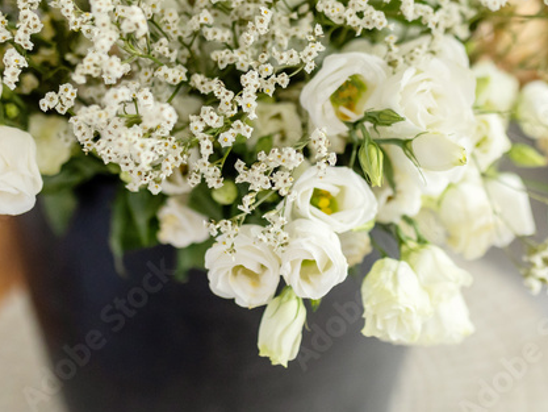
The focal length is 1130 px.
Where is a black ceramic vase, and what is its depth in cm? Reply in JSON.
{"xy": [196, 371], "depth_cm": 72.2}
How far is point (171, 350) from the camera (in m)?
0.715
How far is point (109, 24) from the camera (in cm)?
56.6
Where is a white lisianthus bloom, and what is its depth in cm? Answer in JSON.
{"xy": [429, 99], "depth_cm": 59.0}
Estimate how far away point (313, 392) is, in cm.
75.7
